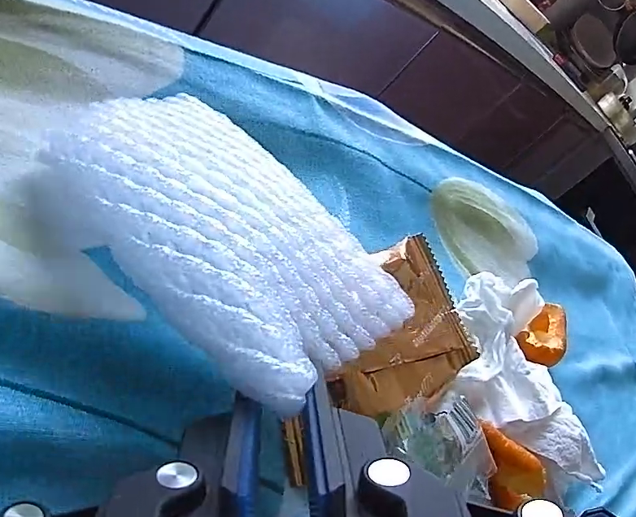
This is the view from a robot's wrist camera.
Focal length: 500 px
[INFO] farther from camera (point (226, 387) vs point (378, 216)): point (378, 216)
[INFO] 3D dist point (210, 497) to point (378, 216): 7.3 inches
[INFO] distance camera to point (210, 497): 2.9 inches
[INFO] direct distance point (402, 135)–point (121, 456): 9.6 inches
[INFO] spatial distance point (226, 387) to point (537, 242): 12.0 inches
